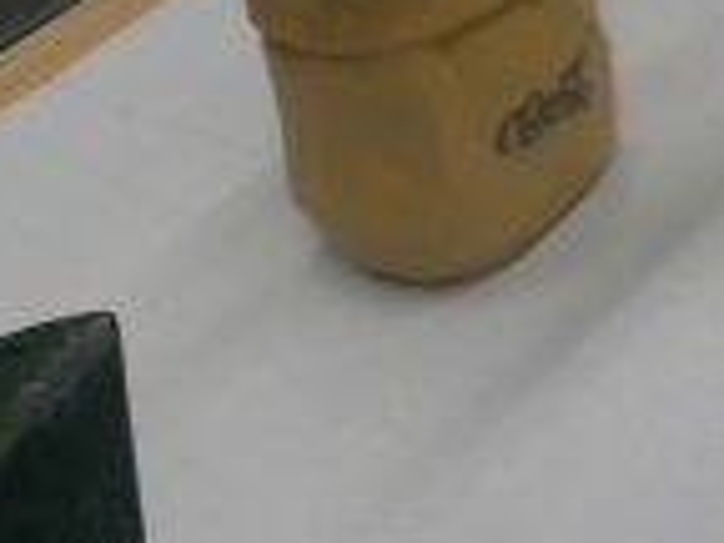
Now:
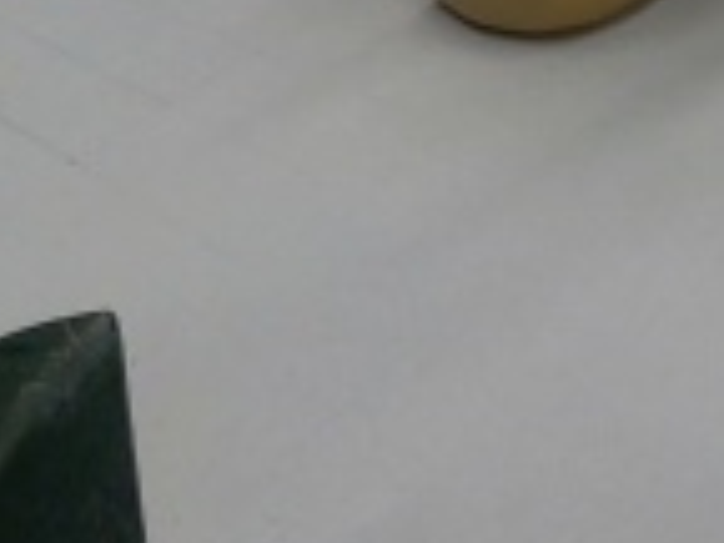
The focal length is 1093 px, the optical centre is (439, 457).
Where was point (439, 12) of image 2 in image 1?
[330, 255]
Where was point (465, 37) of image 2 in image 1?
[358, 286]
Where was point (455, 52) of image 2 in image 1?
[348, 306]
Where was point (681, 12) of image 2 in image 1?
[573, 247]
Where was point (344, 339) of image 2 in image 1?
out of view
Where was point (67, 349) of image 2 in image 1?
on the gripper
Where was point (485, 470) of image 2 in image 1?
out of view
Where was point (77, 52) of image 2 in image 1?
out of view
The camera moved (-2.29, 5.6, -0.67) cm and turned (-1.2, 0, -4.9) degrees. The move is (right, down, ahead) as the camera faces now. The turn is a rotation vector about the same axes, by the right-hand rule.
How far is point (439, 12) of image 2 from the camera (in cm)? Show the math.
In image 1: (330, 255)
Lens distortion: small
Corrected for the turn = (330, 255) rotated by (1.2, 0, 4.9) degrees = (348, 223)
Parallax in y = 223 - 12 = 211 px
Pixels from centre = 223 - 457 = -234 px
Depth = (focal length * move down - pixels from centre * move ahead) / parallax = (1093 * 5.6 - (-234) * (-0.67)) / 211 = (6120.8 - 156.78) / 211 = 5964.02 / 211 = 28.3 cm
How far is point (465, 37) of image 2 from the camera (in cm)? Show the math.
In image 1: (358, 286)
Lens distortion: small
Corrected for the turn = (358, 286) rotated by (1.2, 0, 4.9) degrees = (374, 256)
Parallax in y = 256 - 37 = 219 px
Pixels from centre = 256 - 457 = -201 px
Depth = (focal length * move down - pixels from centre * move ahead) / parallax = (1093 * 5.6 - (-201) * (-0.67)) / 219 = (6120.8 - 134.67) / 219 = 5986.13 / 219 = 27.3 cm
